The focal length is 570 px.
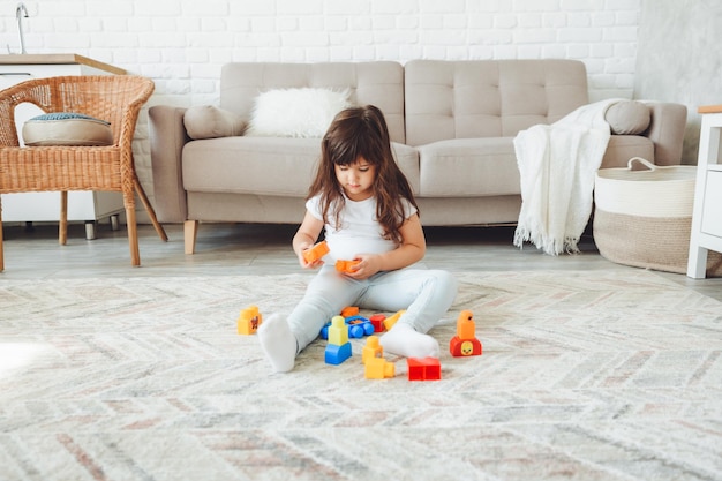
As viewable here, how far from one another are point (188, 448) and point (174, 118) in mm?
1736

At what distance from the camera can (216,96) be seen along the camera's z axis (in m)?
3.09

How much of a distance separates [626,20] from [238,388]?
298cm

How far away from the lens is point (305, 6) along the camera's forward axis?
119 inches

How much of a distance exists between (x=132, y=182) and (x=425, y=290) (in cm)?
124

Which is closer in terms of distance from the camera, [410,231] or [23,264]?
[410,231]

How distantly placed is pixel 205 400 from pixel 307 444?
9.2 inches

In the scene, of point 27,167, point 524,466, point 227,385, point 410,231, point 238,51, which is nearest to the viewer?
point 524,466

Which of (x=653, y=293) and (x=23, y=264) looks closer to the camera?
(x=653, y=293)

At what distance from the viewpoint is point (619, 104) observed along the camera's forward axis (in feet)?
7.48

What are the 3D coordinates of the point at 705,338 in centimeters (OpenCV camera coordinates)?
(75, 21, 125)

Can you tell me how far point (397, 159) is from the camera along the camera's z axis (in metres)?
2.22

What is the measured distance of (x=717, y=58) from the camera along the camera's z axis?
2.36m

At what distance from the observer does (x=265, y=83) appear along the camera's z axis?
111 inches

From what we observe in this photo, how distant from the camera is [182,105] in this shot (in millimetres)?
3100

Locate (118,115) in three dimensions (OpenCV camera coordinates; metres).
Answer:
(-1.07, -0.55, 2.51)

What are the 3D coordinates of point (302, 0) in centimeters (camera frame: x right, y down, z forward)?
(-31, -127, 303)

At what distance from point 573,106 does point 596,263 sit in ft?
3.45

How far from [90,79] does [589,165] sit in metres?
2.09

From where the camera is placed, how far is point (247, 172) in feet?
7.40

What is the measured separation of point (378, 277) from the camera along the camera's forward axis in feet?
4.82

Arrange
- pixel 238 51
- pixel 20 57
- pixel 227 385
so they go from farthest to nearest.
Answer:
pixel 238 51 > pixel 20 57 > pixel 227 385
